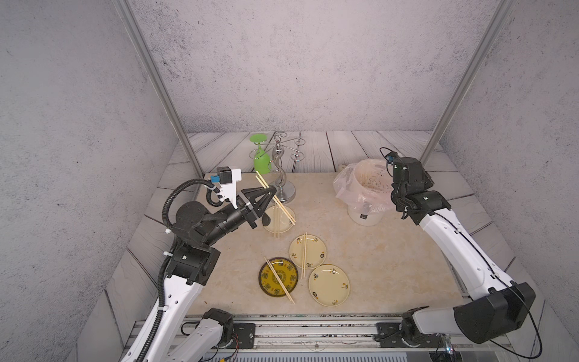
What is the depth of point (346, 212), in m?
1.065
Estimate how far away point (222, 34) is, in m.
0.784
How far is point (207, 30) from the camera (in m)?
0.775
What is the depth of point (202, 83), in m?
0.907
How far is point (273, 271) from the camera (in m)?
0.870
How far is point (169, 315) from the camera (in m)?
0.415
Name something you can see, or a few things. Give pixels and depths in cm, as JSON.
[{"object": "silver metal hook stand", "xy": [280, 140], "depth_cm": 91.0}, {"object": "aluminium base rail", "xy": [273, 337], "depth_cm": 75.7}, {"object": "yellow patterned plate", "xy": [286, 272], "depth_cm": 88.6}, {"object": "green plastic spoon", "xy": [262, 158], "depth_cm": 103.6}]
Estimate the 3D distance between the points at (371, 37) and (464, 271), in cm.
77.6
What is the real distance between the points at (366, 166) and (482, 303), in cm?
64.3
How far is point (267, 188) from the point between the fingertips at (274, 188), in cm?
2.4
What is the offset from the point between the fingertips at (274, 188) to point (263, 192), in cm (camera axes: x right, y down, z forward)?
-2.6, 0.9, -2.2
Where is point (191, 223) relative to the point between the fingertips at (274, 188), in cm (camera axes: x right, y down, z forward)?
-14.5, 6.8, -13.7
